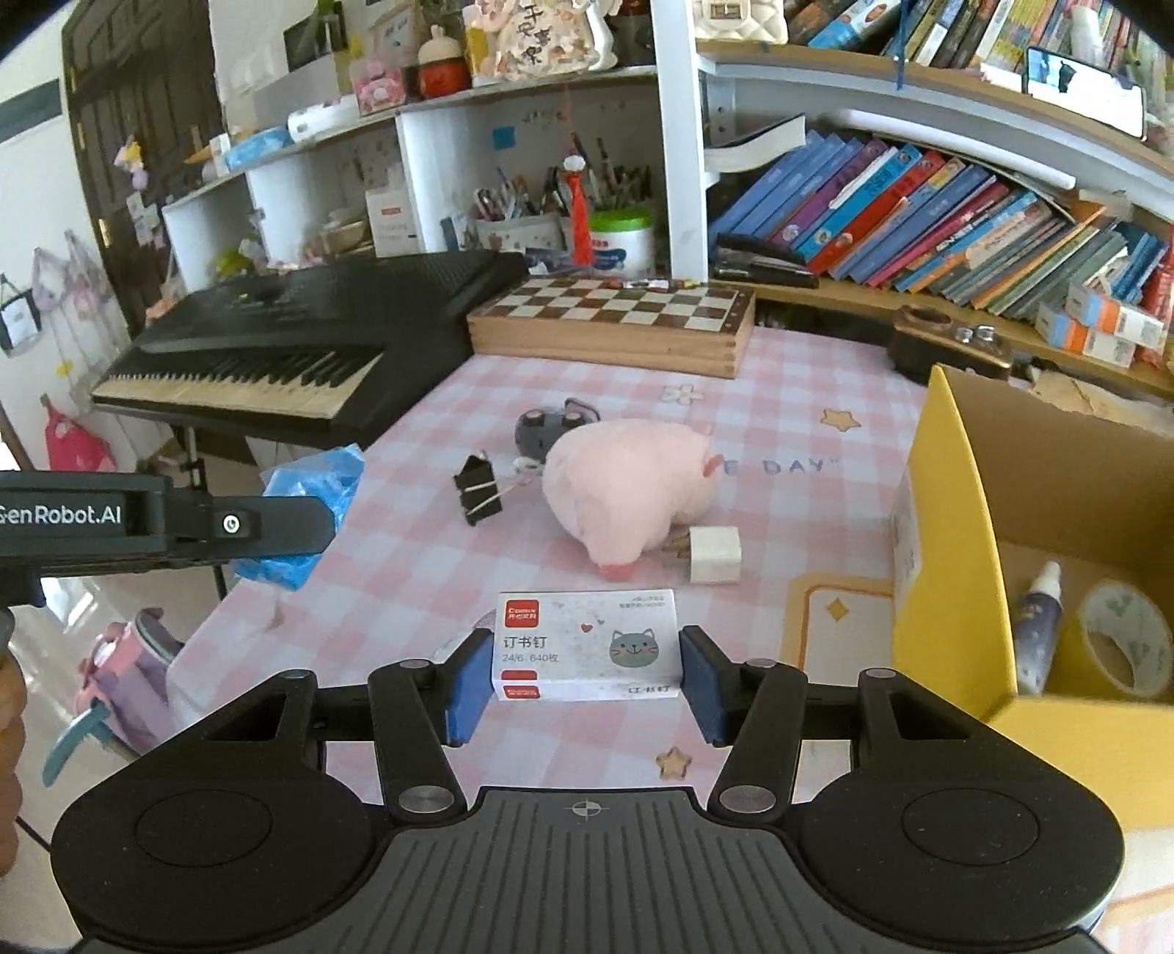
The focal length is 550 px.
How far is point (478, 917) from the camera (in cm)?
3.7
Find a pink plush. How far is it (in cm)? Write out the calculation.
Pixel: (632, 478)
Edge pixels: (566, 530), (689, 427)
Apparent size = sqrt((689 - 566)^2 + (530 - 427)^2) = 160 px
Actual size ≈ 9.5 cm
Depth = focal length * actual size / apparent size = 550 * 9.5 / 160 = 32.7 cm
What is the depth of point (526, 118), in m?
0.77
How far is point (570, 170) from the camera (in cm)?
56.2
